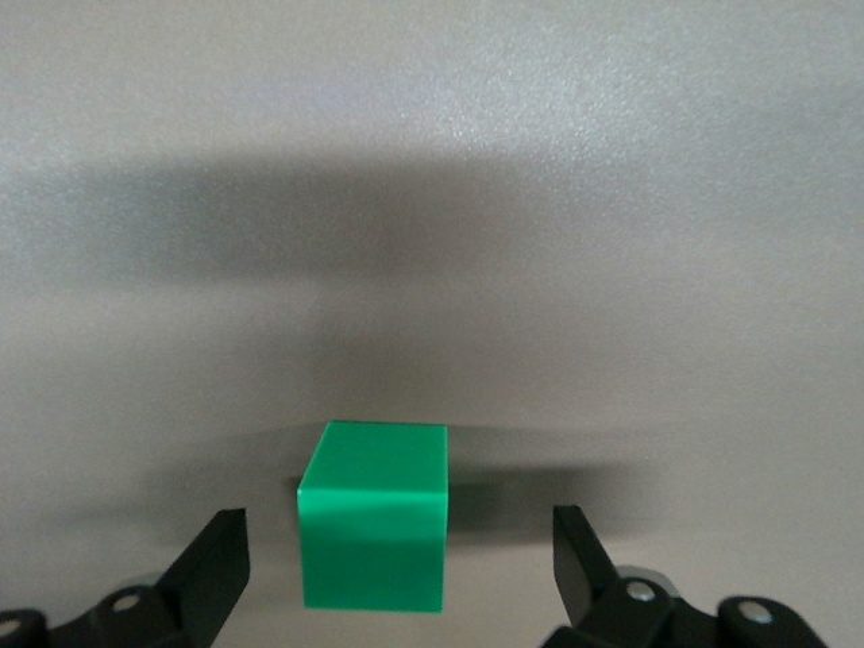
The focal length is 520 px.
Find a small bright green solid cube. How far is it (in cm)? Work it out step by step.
Pixel: (373, 486)
Opposite edges: (368, 608), (375, 422)
Span in the image = √((375 - 368)² + (608 - 422)²) = 186 px
Actual span ≈ 4.7 cm
Depth = focal length × actual span / span in the image = 520 × 4.7 / 186 = 13.1 cm
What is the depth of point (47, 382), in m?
0.148
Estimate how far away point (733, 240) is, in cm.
13.3
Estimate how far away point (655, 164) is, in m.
0.128
